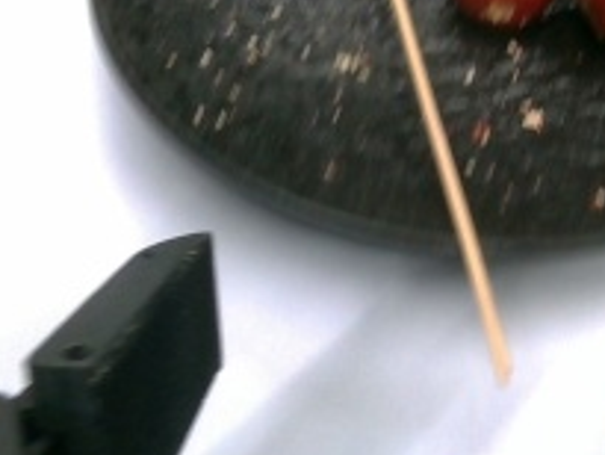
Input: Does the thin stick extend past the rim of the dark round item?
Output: Yes, it does.
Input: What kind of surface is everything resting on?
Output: Everything is resting on a plain white surface.
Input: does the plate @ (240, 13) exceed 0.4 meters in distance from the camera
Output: No
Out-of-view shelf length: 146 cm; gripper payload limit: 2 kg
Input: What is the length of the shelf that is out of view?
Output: 146 cm
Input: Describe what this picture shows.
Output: A thin wooden stick extends over the edge of a dark, crumb-speckled round plate with something red on it, while a black gripper part shows at the lower left.
